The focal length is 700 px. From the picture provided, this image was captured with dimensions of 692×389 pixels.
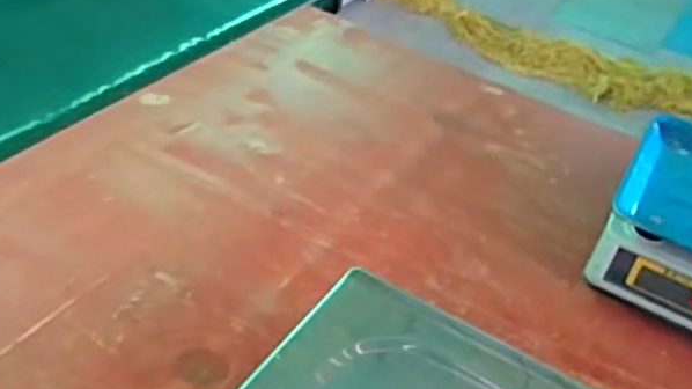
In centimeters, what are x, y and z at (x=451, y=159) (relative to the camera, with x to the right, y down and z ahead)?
(13.8, -4.7, 90.9)

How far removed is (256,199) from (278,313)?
171 millimetres

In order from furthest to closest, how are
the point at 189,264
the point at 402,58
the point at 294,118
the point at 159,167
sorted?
the point at 402,58 > the point at 294,118 > the point at 159,167 > the point at 189,264

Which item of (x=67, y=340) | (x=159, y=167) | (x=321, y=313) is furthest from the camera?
(x=159, y=167)

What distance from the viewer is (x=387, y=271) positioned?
748 millimetres

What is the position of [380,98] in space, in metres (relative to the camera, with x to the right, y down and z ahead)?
(0.050, -0.139, 1.013)

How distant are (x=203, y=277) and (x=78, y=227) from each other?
152 mm

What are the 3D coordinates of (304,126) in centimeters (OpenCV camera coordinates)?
(-5.4, -9.1, 92.9)

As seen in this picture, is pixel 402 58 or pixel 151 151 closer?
pixel 151 151

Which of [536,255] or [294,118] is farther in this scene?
[294,118]

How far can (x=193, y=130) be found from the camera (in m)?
0.889

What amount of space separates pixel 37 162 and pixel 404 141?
449mm

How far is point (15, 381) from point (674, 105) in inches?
98.96

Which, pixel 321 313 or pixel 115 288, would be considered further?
pixel 115 288

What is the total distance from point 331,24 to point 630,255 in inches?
25.67

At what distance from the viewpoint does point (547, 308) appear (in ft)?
2.371

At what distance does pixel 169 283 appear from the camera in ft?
2.303

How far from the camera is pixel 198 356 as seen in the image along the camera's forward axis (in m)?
0.640

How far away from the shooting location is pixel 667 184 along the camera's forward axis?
30.07 inches

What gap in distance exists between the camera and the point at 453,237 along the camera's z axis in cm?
79.0

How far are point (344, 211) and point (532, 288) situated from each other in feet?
0.742

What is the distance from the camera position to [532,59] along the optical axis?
9.086 feet

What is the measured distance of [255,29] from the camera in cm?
110.6
